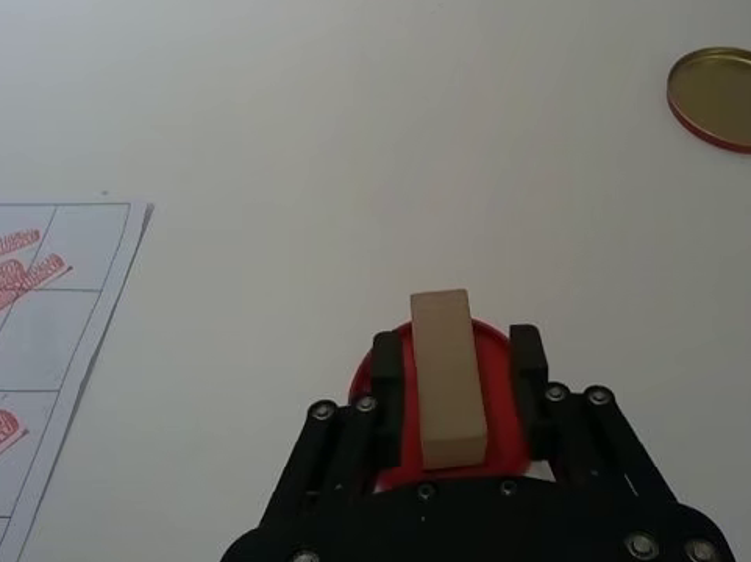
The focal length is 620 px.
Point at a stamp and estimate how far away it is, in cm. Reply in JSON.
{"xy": [445, 377], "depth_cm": 16.2}
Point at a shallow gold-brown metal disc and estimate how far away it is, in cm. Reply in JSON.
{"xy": [740, 100], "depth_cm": 27.3}
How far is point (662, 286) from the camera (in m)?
0.230
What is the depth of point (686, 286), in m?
0.229
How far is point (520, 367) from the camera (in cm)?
15.6
